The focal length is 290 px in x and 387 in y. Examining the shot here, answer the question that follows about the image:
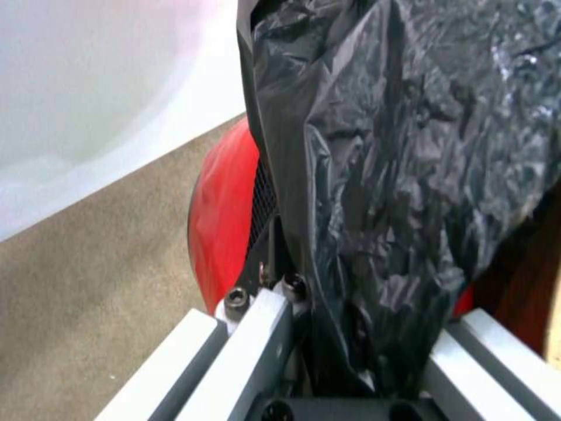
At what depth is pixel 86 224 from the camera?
0.48 metres

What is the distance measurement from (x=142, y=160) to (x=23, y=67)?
0.33 meters

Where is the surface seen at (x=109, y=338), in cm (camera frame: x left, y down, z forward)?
(27.1, 15.6, 45.1)

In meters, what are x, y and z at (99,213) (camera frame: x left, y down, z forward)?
(0.318, 0.008, 0.502)

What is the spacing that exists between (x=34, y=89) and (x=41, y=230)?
0.869 ft

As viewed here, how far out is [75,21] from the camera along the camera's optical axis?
233 mm

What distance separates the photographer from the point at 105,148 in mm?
416

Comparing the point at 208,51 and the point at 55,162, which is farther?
the point at 208,51

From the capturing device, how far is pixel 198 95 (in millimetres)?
514

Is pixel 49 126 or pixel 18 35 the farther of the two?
pixel 49 126

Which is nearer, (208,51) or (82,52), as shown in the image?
(82,52)

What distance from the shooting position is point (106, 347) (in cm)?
44.6

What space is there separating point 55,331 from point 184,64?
0.35m

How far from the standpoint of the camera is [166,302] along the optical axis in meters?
0.52

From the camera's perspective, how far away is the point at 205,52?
0.42 metres

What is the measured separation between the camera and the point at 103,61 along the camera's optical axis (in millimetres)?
285

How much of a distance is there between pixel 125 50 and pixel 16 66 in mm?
94
